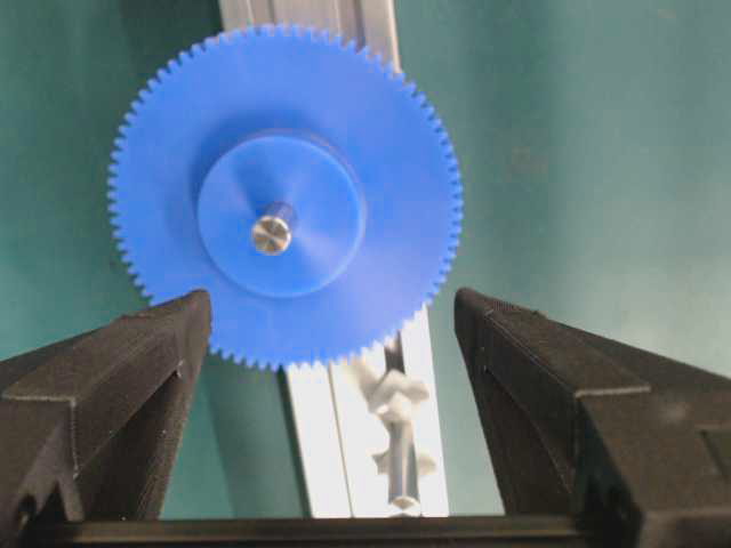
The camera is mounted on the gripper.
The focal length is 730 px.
**Question:** How wide is the gear located at column 286, row 183 from the gripper's point of view in inches?
**Answer:** 4.6 inches.

**Question:** What depth would a depth sensor at the camera report for the gear located at column 286, row 183 in inches?
**Answer:** 9.1 inches.

